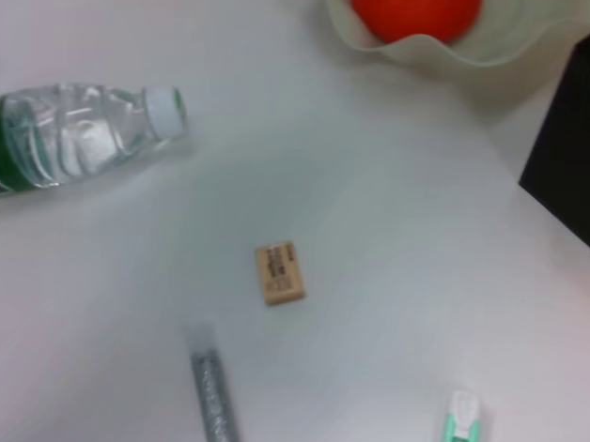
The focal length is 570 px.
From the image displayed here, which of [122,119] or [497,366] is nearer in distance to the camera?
[497,366]

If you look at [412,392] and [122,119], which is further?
[122,119]

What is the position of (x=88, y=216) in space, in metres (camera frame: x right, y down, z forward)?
(-0.130, -0.003, 0.362)

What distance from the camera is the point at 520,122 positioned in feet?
1.146

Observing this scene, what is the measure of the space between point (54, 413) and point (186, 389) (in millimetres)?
71

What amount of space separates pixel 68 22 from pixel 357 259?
0.999 feet

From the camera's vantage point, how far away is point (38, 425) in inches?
11.90

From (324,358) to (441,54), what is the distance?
18.3 centimetres

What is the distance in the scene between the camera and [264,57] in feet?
1.327

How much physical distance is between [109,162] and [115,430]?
0.159 m

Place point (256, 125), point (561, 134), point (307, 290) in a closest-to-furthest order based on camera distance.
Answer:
point (561, 134) → point (307, 290) → point (256, 125)

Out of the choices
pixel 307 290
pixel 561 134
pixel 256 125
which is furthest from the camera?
pixel 256 125

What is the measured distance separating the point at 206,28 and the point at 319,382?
0.274 metres

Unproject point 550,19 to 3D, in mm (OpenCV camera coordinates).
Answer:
(168, -133, 377)

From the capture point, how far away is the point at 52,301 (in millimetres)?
337

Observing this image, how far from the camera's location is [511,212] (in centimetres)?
32.2

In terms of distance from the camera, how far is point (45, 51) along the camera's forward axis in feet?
1.438

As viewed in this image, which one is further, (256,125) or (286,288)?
(256,125)

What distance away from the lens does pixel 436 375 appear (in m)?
0.285

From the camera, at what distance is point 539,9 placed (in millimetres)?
386

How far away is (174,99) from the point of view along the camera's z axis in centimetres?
34.4

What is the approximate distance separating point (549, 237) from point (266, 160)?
0.564 ft

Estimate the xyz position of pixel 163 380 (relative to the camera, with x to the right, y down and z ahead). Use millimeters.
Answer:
(-70, 85, 304)
